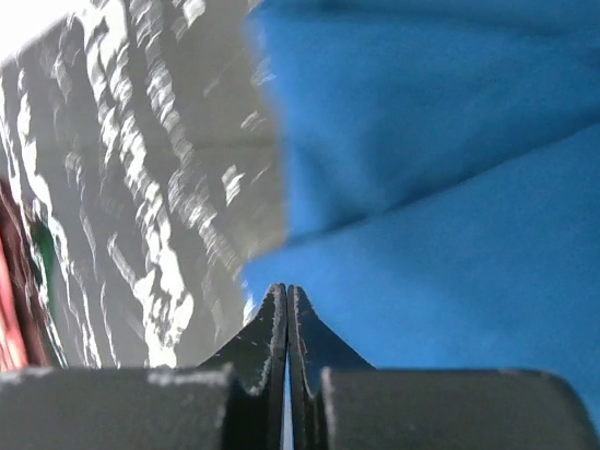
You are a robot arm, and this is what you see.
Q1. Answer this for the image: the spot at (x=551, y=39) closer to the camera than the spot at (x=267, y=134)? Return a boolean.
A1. True

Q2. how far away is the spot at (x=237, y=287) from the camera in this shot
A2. 244 millimeters

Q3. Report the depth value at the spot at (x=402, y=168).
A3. 165 millimeters

